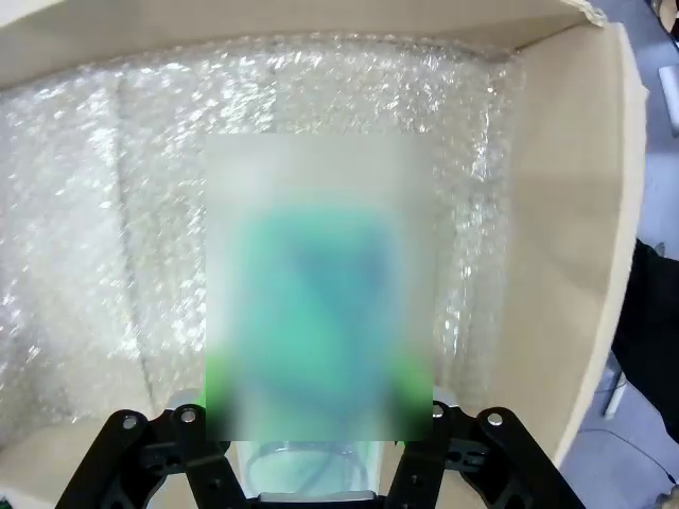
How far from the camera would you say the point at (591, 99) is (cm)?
12.8 cm

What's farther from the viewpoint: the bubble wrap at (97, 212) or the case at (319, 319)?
The bubble wrap

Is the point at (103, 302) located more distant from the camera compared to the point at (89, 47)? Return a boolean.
True

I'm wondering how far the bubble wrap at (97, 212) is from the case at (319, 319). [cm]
16.5 cm

